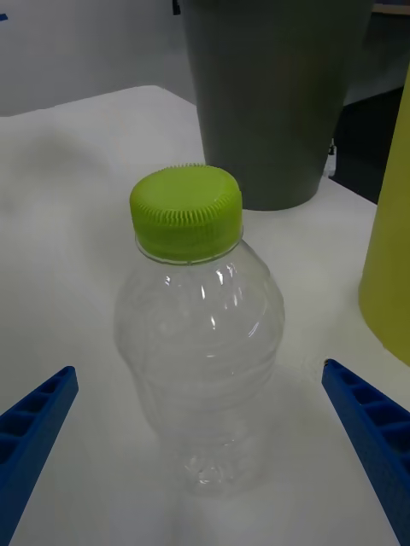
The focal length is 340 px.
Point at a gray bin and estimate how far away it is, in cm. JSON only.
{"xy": [269, 97], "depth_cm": 33.3}
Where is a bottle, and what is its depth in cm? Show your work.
Location: (200, 330)
Opposite edges: (115, 318), (280, 340)
Apparent size = sqrt((280 - 115)^2 + (340 - 318)^2) = 166 px
Physical size: about 15.7 cm
Distance = focal length * physical size / apparent size = 340 * 15.7 / 166 = 32.2 cm
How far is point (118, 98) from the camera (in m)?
0.827
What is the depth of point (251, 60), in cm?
31.0
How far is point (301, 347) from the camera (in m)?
0.292
